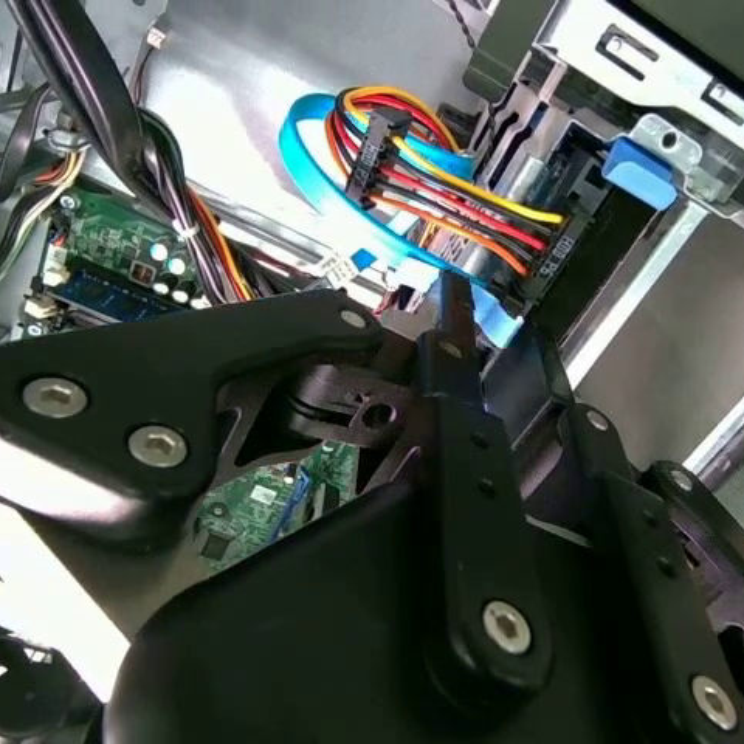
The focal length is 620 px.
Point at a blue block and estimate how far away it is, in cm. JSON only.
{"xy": [633, 169], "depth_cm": 13.4}
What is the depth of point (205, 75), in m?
0.27
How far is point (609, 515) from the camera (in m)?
0.09
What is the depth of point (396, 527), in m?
0.08
